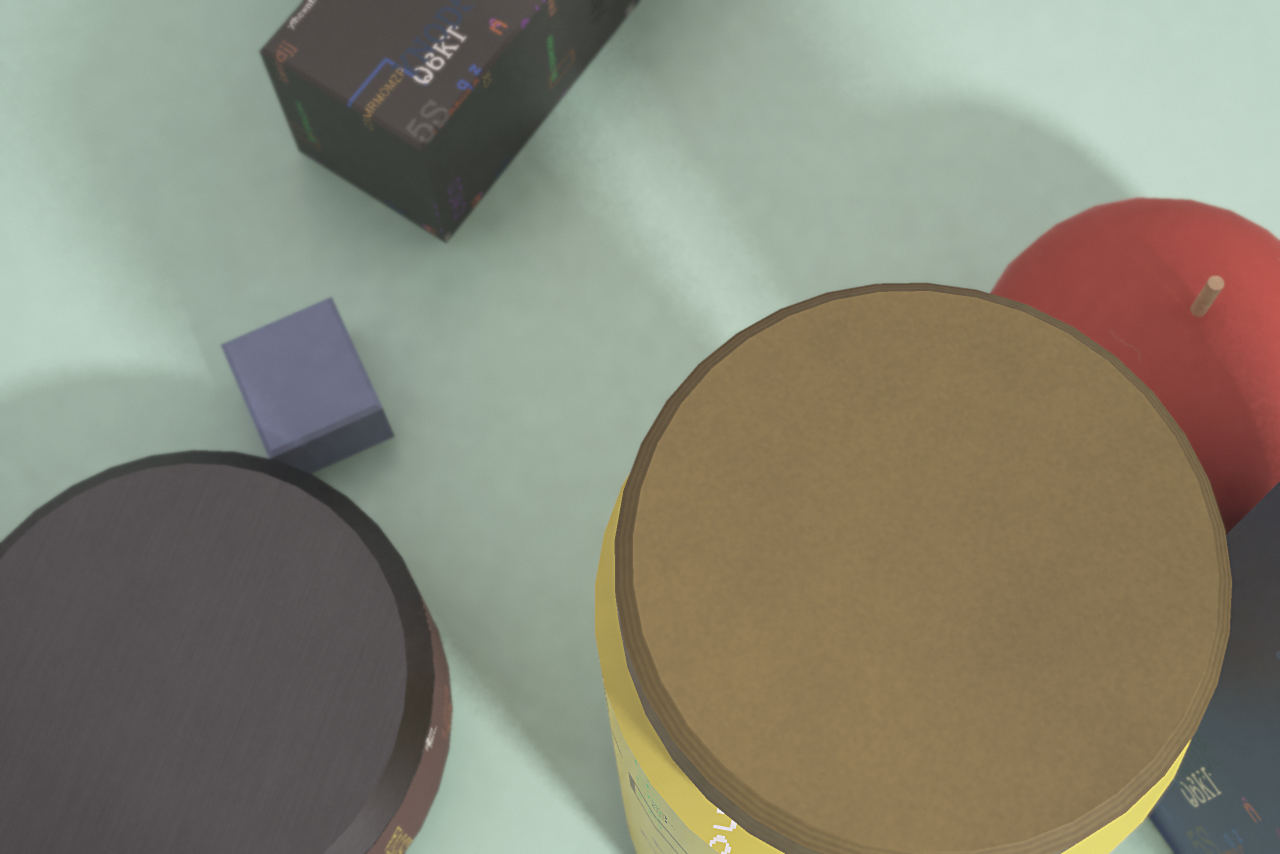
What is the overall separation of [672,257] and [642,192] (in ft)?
0.05

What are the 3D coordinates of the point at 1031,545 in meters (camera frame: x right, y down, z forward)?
(0.041, 0.013, 0.187)

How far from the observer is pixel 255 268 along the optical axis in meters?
0.36

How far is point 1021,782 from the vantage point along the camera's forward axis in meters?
0.18

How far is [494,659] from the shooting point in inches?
12.97

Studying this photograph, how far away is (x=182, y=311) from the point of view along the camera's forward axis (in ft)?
1.17

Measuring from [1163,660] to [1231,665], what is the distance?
74mm

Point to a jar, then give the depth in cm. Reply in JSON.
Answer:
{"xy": [908, 588], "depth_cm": 18.5}

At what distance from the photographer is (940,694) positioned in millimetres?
181

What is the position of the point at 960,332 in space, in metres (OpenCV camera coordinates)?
(0.035, -0.010, 0.196)

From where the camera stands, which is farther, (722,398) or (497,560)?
(497,560)

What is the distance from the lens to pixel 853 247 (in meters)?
0.36

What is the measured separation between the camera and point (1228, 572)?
0.19 m

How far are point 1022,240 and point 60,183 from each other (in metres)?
0.20

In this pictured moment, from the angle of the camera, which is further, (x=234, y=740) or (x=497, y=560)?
(x=497, y=560)

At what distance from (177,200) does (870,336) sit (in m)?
0.21

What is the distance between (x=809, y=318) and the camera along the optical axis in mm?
197

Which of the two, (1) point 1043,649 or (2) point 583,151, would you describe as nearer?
(1) point 1043,649
